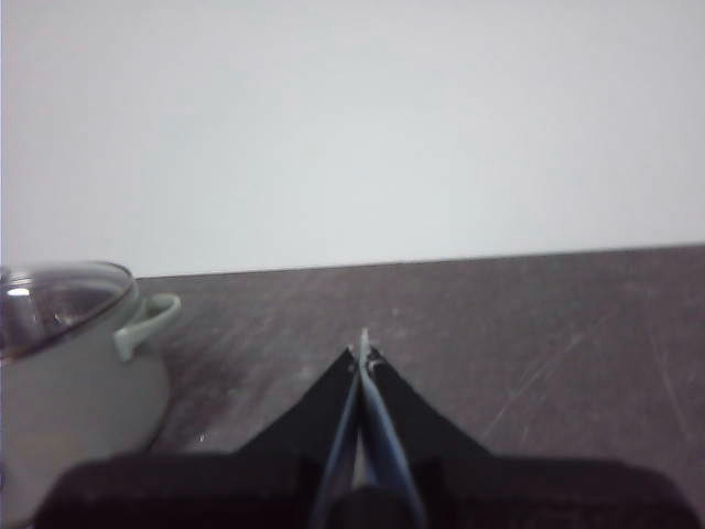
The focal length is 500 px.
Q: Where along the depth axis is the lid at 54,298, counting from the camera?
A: 47.4 cm.
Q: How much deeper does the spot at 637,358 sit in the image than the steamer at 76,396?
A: 13.2 cm.
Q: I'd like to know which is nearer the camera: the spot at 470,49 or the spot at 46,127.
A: The spot at 470,49.
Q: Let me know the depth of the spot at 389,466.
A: 8.9 cm.
